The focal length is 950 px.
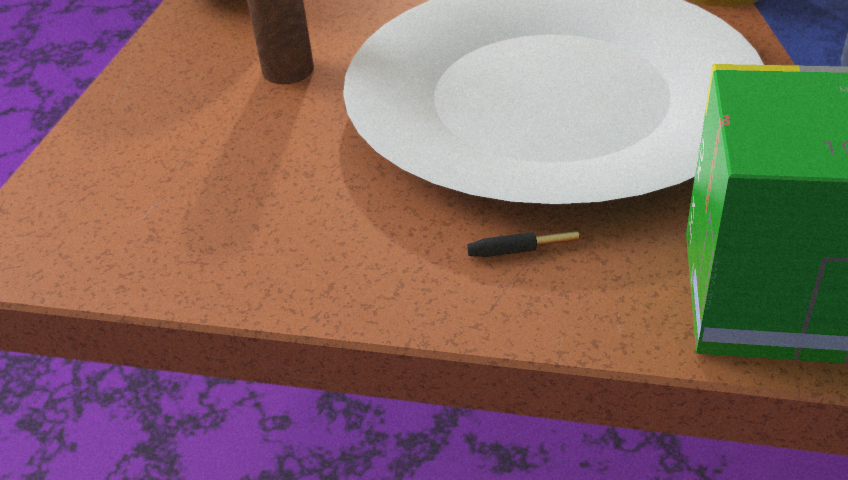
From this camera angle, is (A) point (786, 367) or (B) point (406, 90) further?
(B) point (406, 90)

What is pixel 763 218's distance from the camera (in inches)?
11.22

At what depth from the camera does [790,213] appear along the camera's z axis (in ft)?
0.93

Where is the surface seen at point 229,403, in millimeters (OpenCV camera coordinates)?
(-269, 226, 1312)

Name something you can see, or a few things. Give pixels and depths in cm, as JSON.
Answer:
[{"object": "plate", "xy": [542, 94], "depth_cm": 45.1}]

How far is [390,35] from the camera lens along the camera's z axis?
0.48 meters

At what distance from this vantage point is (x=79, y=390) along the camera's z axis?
1348 millimetres

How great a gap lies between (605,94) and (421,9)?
0.12m

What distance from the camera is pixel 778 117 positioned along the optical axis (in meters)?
0.30

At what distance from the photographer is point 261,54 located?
18.66 inches

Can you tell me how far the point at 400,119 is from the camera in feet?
1.41

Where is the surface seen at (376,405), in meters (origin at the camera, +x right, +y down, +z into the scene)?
(-0.065, 0.226, 1.293)

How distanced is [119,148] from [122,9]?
6.394 ft

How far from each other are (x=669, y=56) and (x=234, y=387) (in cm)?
99.8

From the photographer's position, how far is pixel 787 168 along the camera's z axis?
0.910 ft

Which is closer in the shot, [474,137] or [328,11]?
[474,137]

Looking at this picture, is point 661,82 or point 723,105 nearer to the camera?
point 723,105

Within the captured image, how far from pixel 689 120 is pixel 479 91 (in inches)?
3.94
